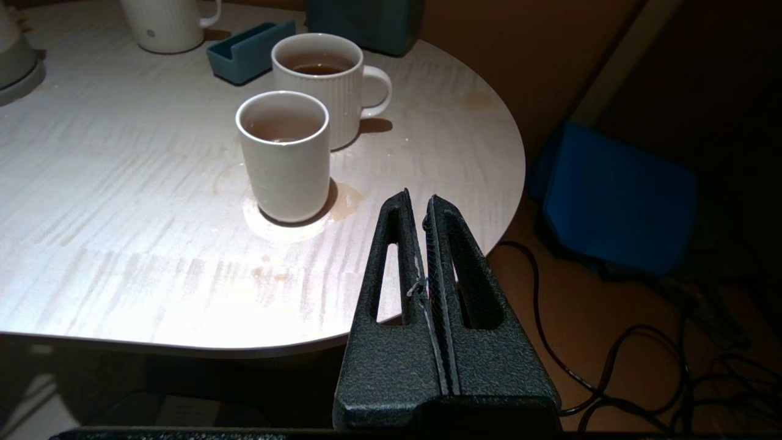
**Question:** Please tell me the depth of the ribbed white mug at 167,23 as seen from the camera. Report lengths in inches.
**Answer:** Maybe 20.4 inches.

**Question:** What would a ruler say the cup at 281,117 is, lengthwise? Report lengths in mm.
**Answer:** It's about 115 millimeters long.

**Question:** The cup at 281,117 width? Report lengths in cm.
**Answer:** 6.9 centimeters, roughly.

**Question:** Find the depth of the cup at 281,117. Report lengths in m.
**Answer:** 0.345 meters or so.

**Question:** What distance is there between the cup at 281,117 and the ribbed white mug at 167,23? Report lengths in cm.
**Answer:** My estimate is 31.9 centimeters.

